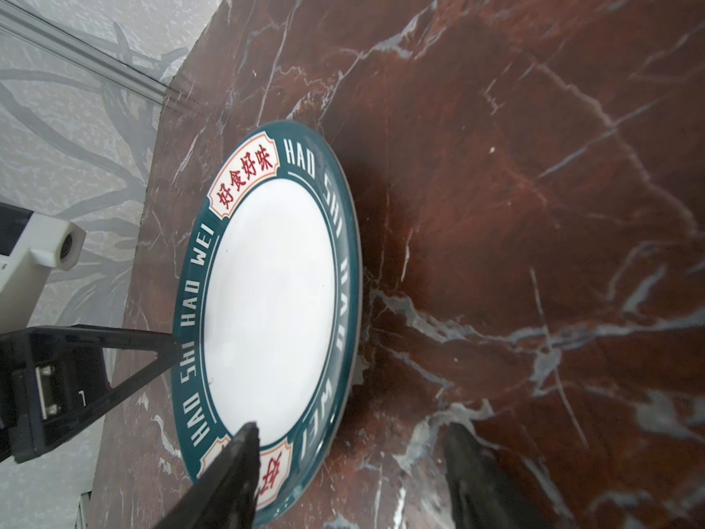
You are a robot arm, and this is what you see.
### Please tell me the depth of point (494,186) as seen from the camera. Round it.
From the viewpoint of this photo, point (494,186) is 0.10 m away.

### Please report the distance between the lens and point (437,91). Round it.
From the lens, point (437,91) is about 0.12 m away.

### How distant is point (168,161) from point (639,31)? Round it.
The direct distance between point (639,31) and point (168,161) works out to 0.52 m.

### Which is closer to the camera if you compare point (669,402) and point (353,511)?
Of point (353,511) and point (669,402), the one nearer the lens is point (669,402).

